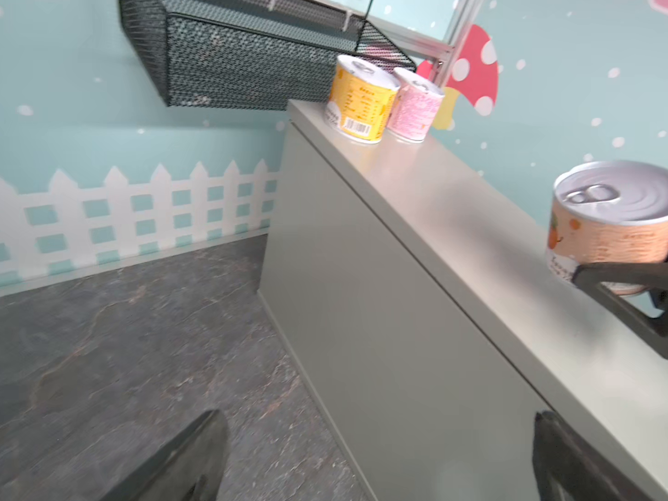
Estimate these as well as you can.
(1) How far is the pink-white can at (421, 95) from the end effector fingertips, in mm? Digits only.
Solution: 382
(2) How far is the orange can at (620, 206) from the end effector fingertips, in mm? Digits only.
Solution: 206
(3) How far is the yellow can at (363, 87) from the end effector fingertips, in mm? Digits only.
Solution: 312
